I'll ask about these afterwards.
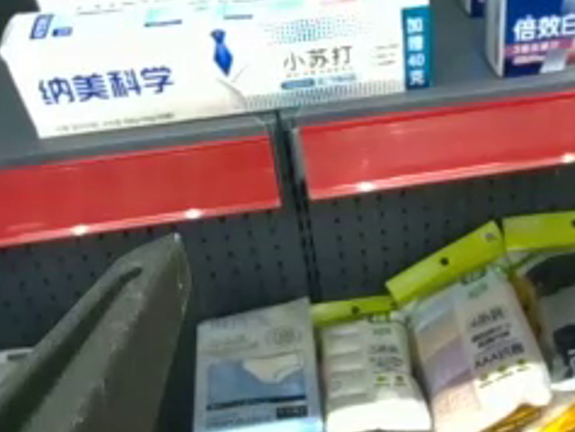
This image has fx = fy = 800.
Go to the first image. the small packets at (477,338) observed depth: 74.2 centimetres
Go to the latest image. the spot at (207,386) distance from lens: 77.4 centimetres
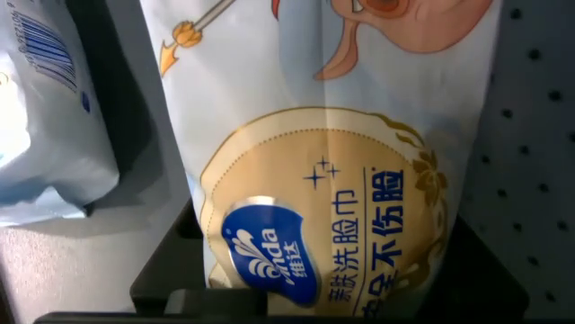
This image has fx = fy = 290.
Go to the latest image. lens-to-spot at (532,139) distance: 18.6 centimetres
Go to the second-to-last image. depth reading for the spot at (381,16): 41.9 centimetres
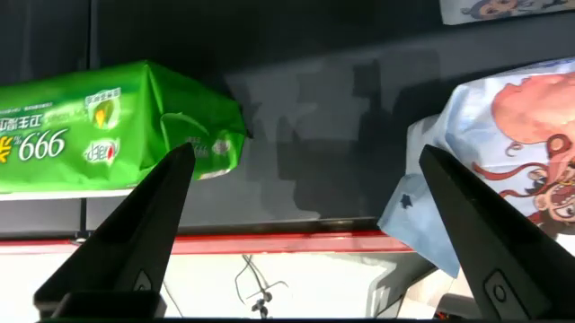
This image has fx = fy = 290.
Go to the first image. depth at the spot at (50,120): 45.4 centimetres
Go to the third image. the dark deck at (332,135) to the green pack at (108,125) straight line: 14.8 centimetres
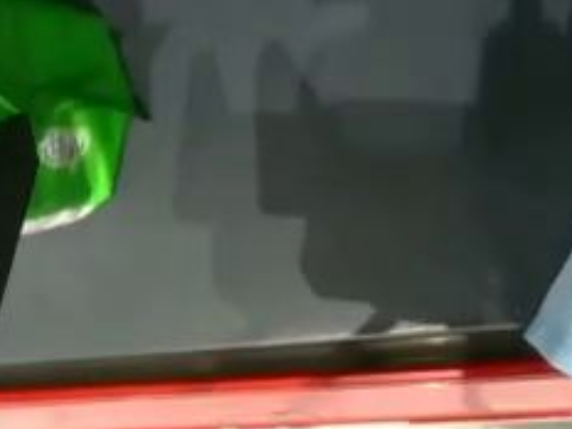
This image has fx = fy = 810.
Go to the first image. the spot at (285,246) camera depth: 84.4 centimetres
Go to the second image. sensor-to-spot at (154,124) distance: 20.3 centimetres
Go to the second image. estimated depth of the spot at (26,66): 11.2 centimetres
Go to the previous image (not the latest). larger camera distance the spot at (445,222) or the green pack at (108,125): The green pack at (108,125)
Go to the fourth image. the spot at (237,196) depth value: 23.4 centimetres
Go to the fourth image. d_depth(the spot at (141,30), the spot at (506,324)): 3.4 centimetres
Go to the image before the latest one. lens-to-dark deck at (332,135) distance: 22.7 centimetres
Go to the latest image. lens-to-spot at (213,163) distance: 23.6 centimetres
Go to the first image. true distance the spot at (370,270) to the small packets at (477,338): 16.6 centimetres
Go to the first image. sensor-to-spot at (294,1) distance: 43.3 centimetres
